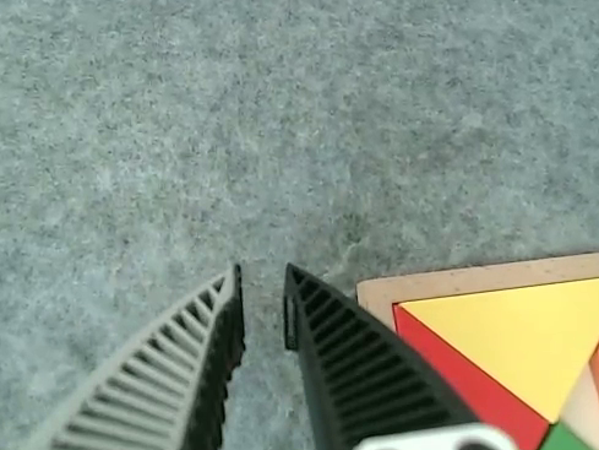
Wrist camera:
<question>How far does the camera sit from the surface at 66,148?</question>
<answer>21.5 centimetres.</answer>
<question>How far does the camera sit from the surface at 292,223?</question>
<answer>21.7 centimetres.</answer>
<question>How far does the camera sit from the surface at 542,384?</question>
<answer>20.2 centimetres.</answer>
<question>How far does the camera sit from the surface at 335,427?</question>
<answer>8.6 centimetres.</answer>
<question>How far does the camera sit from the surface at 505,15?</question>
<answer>26.1 centimetres.</answer>
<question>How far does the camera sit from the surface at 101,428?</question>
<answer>8.1 centimetres.</answer>
